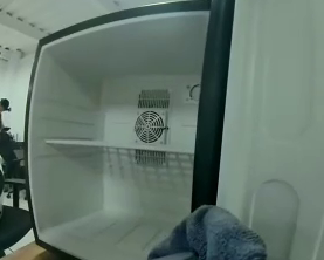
Would point (271, 206) be more than 4.8 cm from the camera in this shot? Return JSON. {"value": true}
What's the 3D distance point (277, 185) to point (308, 239)? I need it in centimetres. Round it. Return JSON. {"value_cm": 5}
Need depth of point (240, 171) from the camera. I need it in centimetres. Round it. Return JSON. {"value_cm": 13}
Estimate the real-world distance between point (271, 206) and point (75, 51). I need it in centimetres. Round it. Return JSON. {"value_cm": 46}
Which one is closer to the lens, point (65, 246) or point (304, 110), in this image? Return JSON. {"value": "point (304, 110)"}
How far away from the viewer does point (75, 51) sit? I need it in centimetres. Round it. Return JSON. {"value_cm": 40}
